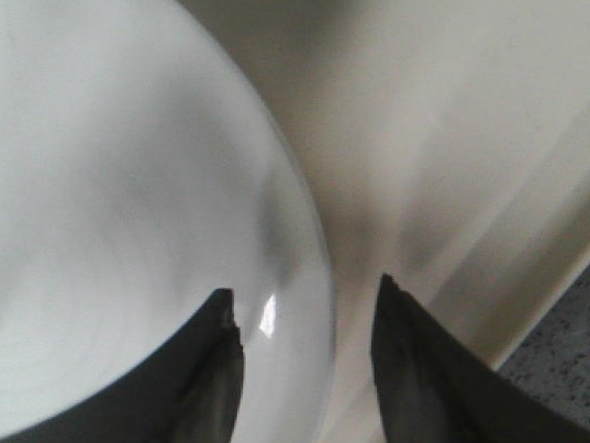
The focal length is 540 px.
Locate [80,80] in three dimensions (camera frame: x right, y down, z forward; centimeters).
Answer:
(-5.2, -3.4, 13.2)

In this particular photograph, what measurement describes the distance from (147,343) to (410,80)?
0.10 m

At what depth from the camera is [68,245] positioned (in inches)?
5.66

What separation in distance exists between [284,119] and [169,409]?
0.08m

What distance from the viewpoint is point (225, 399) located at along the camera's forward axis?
0.10 metres

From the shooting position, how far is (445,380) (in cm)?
8.4

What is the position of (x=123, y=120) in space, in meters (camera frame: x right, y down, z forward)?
(-0.042, -0.025, 0.133)

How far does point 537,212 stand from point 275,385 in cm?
8.1

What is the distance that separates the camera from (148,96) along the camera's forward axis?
0.13 metres

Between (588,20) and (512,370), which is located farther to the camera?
(512,370)

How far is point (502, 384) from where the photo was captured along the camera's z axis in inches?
3.24

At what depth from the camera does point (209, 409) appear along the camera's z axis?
0.09 metres

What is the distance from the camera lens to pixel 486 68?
125mm

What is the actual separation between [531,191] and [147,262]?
0.325 ft

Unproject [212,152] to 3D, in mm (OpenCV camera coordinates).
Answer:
(-20, -17, 132)

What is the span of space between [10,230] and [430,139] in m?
0.11

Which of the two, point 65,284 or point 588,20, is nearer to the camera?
point 588,20

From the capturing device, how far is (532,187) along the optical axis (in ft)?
0.43

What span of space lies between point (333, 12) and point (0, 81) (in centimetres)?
8.2

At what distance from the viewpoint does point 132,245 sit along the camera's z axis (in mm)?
143
